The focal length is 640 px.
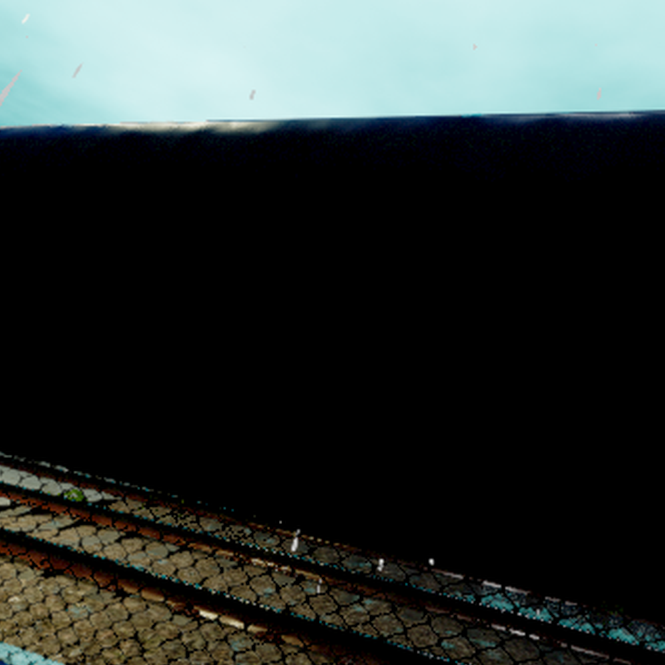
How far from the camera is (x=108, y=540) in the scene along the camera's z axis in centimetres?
692

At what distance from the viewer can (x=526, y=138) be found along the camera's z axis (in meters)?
2.81

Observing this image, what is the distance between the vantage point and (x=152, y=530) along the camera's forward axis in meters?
7.32

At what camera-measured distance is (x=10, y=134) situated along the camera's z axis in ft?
12.6

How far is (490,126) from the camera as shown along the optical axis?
2890 millimetres

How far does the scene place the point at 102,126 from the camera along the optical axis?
3.63 metres

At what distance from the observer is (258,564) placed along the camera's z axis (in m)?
6.75
